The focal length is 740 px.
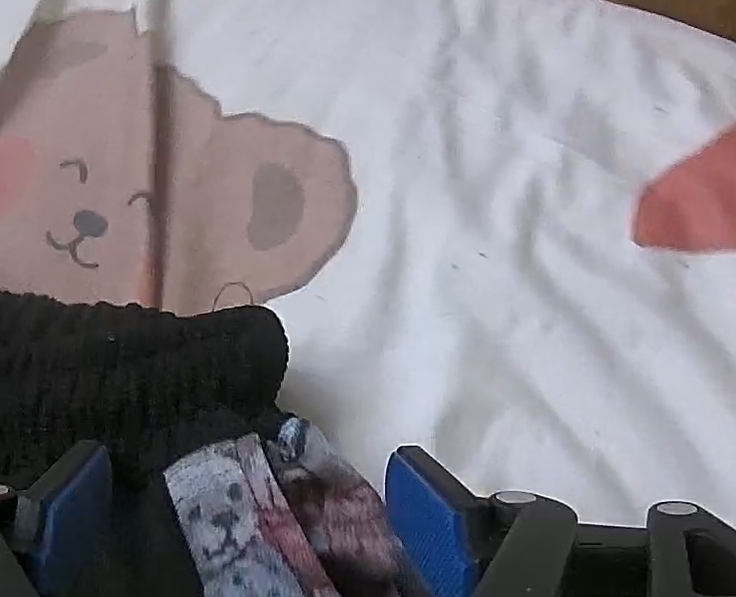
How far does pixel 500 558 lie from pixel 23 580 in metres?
0.05

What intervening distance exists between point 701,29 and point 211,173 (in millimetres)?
247

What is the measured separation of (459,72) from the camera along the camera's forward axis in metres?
0.30

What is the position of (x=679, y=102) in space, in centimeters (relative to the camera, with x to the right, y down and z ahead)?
(13.0, -7.9, 28.3)

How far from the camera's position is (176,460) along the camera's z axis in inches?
6.88

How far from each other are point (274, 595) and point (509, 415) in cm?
9.9

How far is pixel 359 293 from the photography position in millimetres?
244

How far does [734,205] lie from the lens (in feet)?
0.83

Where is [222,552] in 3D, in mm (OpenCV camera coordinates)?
(-30, 54, 151)

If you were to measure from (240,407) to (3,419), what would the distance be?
0.07m

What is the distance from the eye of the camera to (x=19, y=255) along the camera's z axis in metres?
0.26

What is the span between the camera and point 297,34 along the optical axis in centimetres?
31.9

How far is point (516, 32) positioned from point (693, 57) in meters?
0.08

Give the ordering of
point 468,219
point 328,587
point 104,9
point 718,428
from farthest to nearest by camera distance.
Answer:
point 104,9, point 468,219, point 718,428, point 328,587

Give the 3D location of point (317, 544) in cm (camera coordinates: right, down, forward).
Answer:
(-1.0, 5.4, 15.9)

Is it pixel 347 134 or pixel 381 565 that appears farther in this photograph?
pixel 347 134

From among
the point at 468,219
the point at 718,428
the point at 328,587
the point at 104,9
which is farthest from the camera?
the point at 104,9

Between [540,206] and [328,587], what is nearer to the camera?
[328,587]

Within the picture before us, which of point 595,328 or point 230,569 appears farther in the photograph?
point 595,328

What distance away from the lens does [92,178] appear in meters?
0.28

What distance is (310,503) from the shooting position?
16.9 cm

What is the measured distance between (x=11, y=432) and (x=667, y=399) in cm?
19.3

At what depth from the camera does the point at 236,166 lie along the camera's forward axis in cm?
27.7
